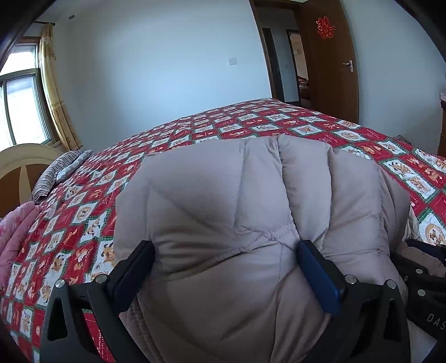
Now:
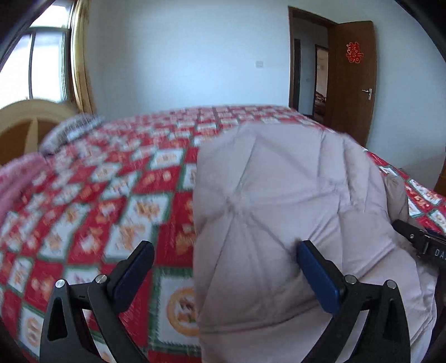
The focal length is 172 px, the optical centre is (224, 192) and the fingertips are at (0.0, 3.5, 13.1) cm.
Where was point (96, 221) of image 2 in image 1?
[73, 269]
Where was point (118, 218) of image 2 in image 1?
[89, 264]
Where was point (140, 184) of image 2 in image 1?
[108, 224]
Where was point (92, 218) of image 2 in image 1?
[71, 266]
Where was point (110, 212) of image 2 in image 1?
[83, 258]
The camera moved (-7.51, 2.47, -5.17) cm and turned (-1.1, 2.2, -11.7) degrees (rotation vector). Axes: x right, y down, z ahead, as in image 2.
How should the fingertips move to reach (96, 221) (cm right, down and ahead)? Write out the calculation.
Same point in image 1: (73, 269)
Lens distortion: too large to triangulate
Estimated depth ≈ 24.1 cm
Right of the camera ≈ -22.9 cm
Down from the camera ≈ 5.1 cm
From the fingertips = (right, down, depth) - fingertips = (-22.9, 5.1, 24.1) - (0.0, 3.5, 13.1) = (-22.9, 1.6, 11.0) cm
Would the fingertips close on that exact spot? no
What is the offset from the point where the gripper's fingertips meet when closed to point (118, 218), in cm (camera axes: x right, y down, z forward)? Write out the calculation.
Same point in image 1: (89, 264)
Lens distortion: too large to triangulate
Estimated depth ≈ 24.8 cm
Right of the camera ≈ -17.8 cm
Down from the camera ≈ 4.3 cm
From the fingertips = (right, down, depth) - fingertips = (-17.8, 4.3, 24.8) - (0.0, 3.5, 13.1) = (-17.8, 0.8, 11.7) cm
Would the fingertips close on that exact spot? no
